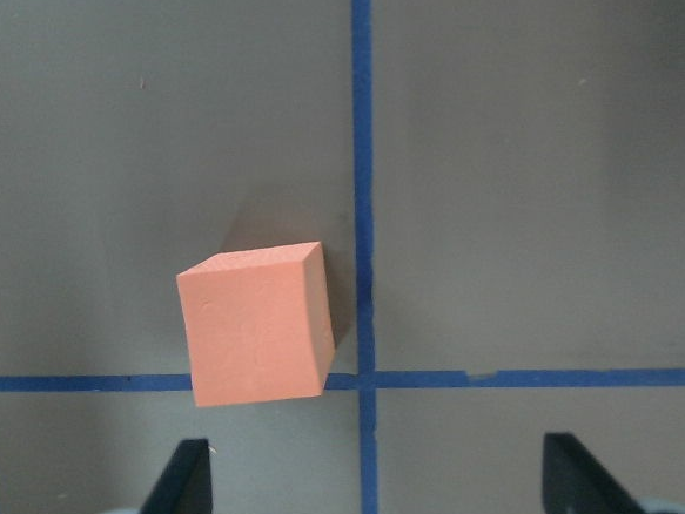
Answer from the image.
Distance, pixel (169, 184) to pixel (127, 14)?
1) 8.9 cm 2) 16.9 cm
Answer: 1
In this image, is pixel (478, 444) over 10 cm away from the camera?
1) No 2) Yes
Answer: 2
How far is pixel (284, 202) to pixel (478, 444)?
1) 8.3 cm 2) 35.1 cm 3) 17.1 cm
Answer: 3
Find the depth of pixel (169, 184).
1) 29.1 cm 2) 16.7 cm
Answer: 1
